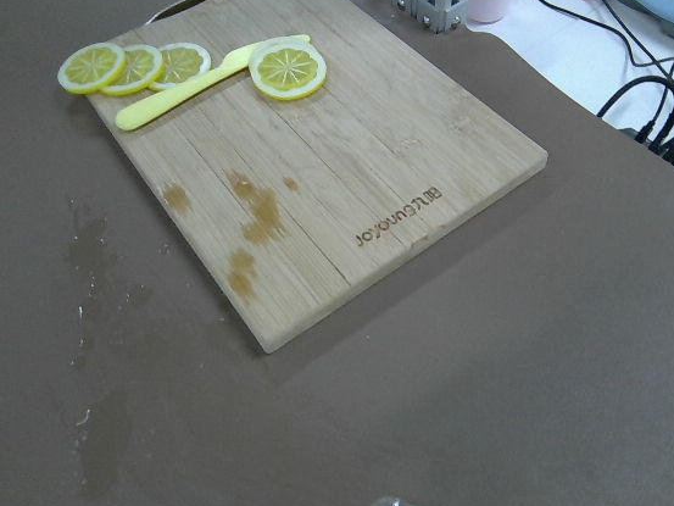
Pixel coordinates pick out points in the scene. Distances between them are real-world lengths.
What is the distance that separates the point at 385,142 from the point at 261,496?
249 mm

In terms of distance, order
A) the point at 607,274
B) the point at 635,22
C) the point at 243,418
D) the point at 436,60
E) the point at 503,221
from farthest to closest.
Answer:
the point at 635,22 > the point at 436,60 > the point at 503,221 > the point at 607,274 > the point at 243,418

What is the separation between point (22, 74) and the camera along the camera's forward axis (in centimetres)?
50.7

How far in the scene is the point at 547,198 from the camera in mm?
394

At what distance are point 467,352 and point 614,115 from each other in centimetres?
37.2

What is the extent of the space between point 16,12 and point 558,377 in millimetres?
590

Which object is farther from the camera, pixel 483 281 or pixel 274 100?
pixel 274 100

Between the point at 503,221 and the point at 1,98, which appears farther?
the point at 1,98

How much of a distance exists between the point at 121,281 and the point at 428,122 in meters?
0.24

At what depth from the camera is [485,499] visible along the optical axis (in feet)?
0.95

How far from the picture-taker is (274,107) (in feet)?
1.43

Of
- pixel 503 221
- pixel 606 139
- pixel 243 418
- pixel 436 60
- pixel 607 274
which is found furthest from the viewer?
pixel 436 60

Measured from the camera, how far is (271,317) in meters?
0.34

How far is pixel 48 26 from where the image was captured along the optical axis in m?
0.55

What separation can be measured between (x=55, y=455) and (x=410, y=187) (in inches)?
10.62

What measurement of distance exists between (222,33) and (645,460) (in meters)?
0.45

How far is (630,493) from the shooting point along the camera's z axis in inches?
11.31

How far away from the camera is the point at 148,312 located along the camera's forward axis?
366 millimetres

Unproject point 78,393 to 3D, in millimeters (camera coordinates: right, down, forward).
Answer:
(-154, 83, 339)

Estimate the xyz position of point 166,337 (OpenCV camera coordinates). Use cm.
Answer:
(-10.7, 5.3, 35.5)

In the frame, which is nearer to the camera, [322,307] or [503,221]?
[322,307]

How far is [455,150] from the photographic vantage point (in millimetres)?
401

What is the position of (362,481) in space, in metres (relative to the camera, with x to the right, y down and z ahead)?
(0.014, 0.122, 0.301)
